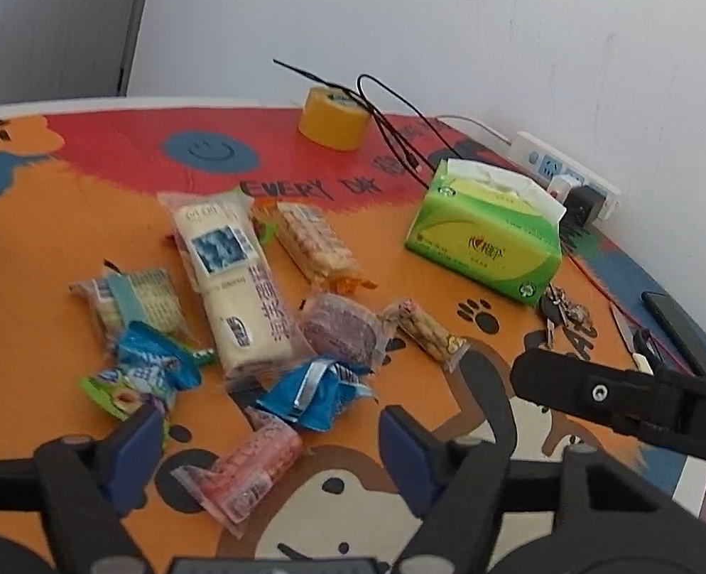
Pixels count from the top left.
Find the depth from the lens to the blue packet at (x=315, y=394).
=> 26.6 cm
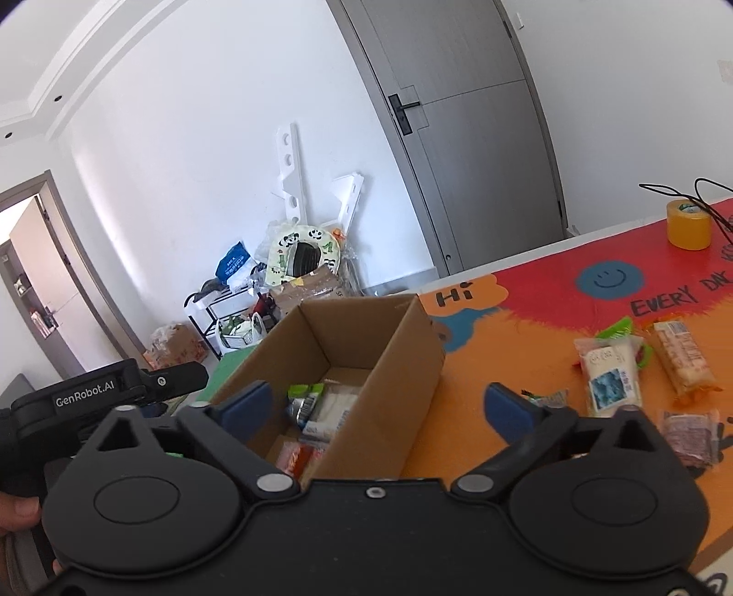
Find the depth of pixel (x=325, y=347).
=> 41.2 cm
